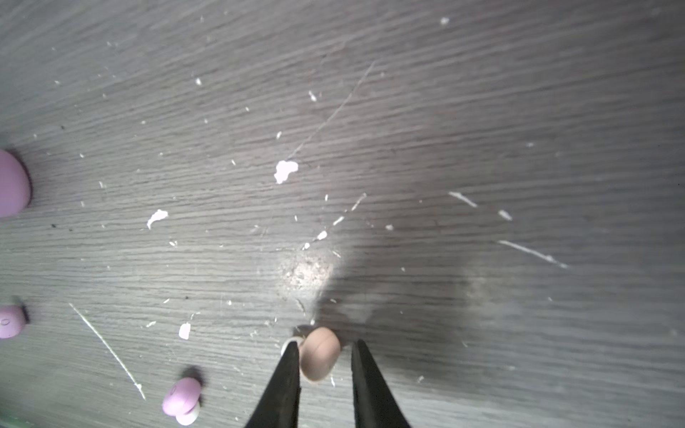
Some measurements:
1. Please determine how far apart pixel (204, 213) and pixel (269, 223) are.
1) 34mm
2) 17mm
1
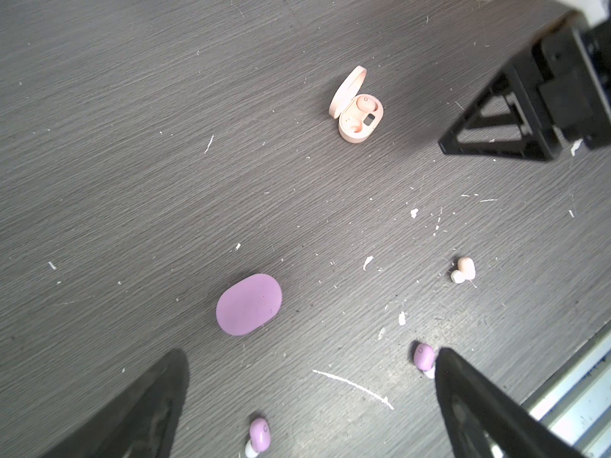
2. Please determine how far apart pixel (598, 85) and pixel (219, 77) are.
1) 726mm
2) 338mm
2
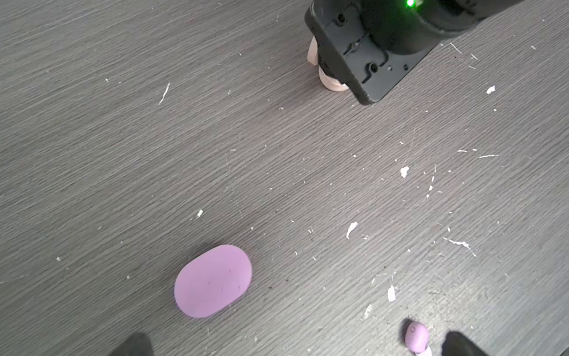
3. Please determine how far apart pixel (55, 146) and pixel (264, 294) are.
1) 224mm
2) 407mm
1
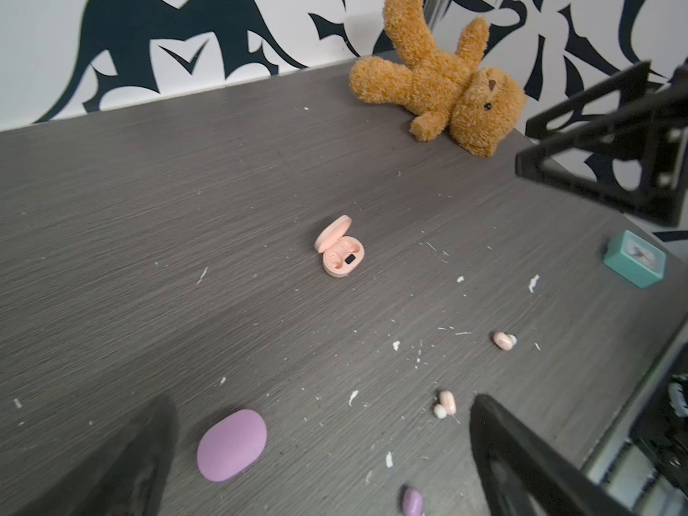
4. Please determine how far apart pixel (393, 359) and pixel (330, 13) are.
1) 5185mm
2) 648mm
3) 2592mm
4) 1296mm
2
